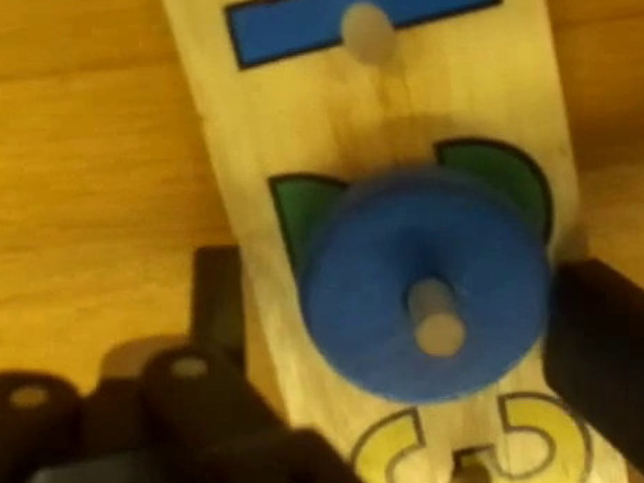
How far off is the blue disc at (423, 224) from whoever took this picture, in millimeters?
Roughly 150 mm.
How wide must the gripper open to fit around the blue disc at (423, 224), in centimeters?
Roughly 3.7 cm.
